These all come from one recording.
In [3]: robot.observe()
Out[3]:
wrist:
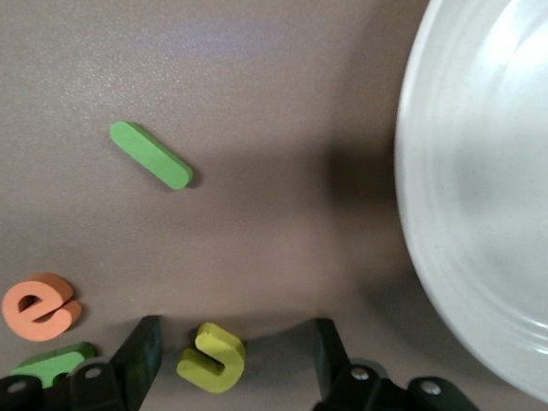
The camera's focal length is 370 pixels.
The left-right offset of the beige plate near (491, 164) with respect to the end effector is 9.2 cm to the right.
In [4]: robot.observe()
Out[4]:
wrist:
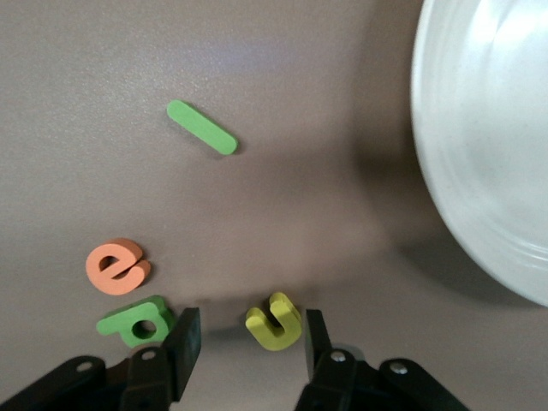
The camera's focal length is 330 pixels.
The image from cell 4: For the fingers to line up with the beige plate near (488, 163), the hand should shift 10.4 cm to the right.
